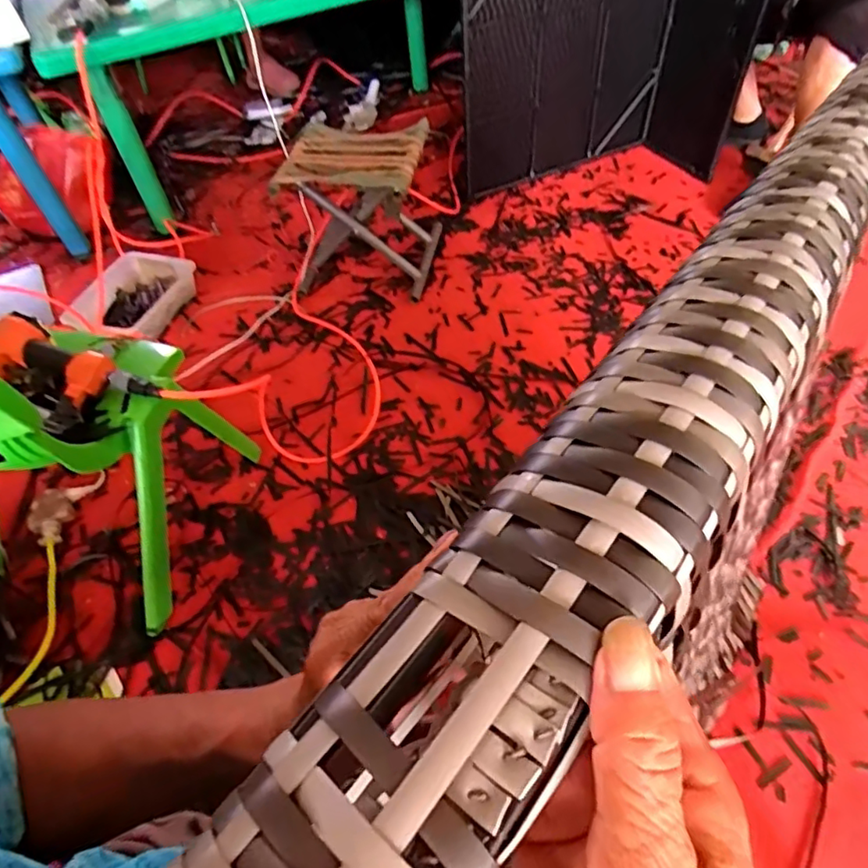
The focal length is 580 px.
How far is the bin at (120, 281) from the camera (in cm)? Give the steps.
Opposite edges: (60, 320), (195, 265)
Real size ≈ 34.9 cm
Size in pixels = √((195 - 60)² + (320 - 265)²) = 146 px
Distance from the camera = focal length × real size / size in pixels = 580 × 34.9 / 146 = 138.6 cm
